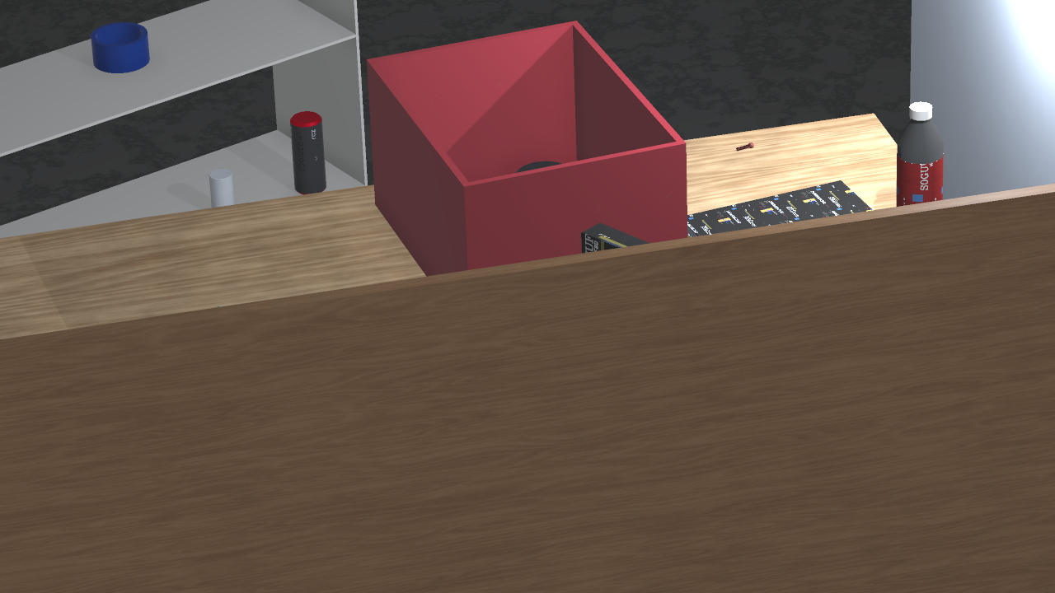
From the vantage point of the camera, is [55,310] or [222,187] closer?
[55,310]

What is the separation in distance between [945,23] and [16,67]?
172.5 centimetres

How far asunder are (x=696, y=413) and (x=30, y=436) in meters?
0.779

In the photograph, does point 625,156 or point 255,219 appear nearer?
point 625,156

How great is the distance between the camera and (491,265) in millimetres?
5064

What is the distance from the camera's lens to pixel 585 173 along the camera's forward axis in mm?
5050

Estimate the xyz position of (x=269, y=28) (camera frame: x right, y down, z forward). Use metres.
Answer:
(-0.424, -0.441, 6.543)

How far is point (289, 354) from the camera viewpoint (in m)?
4.486

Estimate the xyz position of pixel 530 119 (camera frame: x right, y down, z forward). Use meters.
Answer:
(0.004, -0.243, 5.446)

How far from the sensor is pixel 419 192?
17.066 ft

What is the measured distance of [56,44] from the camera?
25.699ft

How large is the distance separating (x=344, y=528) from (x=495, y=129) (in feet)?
3.200

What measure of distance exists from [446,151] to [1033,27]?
0.842 meters

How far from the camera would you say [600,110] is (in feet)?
17.583

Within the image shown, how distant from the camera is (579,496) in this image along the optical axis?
4.671 m

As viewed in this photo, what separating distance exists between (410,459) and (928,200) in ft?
3.344

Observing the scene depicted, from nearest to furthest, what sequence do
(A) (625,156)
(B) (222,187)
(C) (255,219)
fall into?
(A) (625,156) < (C) (255,219) < (B) (222,187)

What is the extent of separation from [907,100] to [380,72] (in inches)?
93.87

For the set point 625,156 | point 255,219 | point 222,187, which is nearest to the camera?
point 625,156

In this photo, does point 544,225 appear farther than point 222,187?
No

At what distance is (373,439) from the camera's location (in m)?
4.566

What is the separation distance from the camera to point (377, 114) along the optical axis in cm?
532.8

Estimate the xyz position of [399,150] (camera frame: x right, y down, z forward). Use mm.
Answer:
(-169, -193, 5259)
